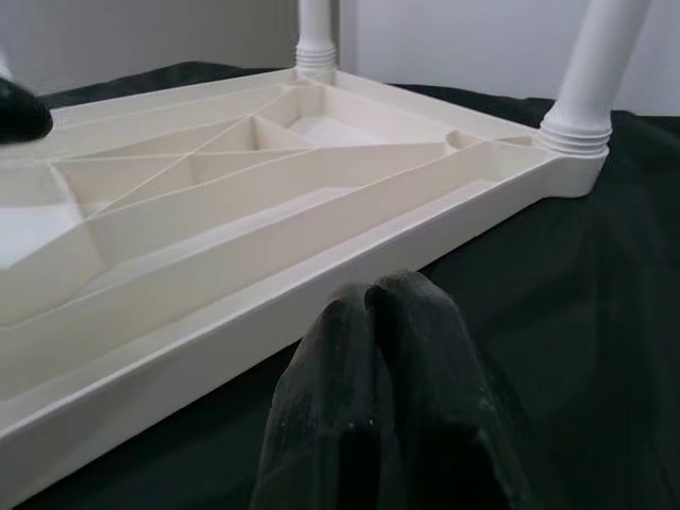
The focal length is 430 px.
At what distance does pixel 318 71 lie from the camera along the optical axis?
0.454m

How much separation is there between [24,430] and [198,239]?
134 millimetres

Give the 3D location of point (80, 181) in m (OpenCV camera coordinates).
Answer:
(-0.151, -0.039, 0.249)

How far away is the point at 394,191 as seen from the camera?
24.5 centimetres

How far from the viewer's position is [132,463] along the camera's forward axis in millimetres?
134

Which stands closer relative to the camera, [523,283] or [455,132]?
[523,283]

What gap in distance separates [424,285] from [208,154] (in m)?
0.220

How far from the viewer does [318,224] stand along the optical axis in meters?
0.215

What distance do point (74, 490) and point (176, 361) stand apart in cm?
4.5

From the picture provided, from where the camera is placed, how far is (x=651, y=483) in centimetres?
12.5

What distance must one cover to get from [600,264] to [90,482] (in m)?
0.231

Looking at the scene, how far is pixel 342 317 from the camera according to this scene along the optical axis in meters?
0.074

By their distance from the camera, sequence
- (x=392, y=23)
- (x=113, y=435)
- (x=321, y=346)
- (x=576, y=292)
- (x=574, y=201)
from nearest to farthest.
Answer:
1. (x=321, y=346)
2. (x=113, y=435)
3. (x=576, y=292)
4. (x=574, y=201)
5. (x=392, y=23)

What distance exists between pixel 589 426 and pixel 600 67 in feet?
0.662

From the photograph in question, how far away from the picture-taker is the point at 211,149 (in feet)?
0.967

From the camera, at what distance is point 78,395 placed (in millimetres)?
127

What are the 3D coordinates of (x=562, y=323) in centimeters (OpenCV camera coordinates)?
(9.4, 3.2, 18.1)

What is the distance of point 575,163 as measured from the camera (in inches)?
10.31

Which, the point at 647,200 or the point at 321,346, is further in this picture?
the point at 647,200

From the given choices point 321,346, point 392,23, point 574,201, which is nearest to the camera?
point 321,346

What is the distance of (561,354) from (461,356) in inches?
4.96

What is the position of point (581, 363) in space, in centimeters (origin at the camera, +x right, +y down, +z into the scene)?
(9.2, 4.4, 16.3)

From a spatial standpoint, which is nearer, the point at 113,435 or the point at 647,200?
the point at 113,435
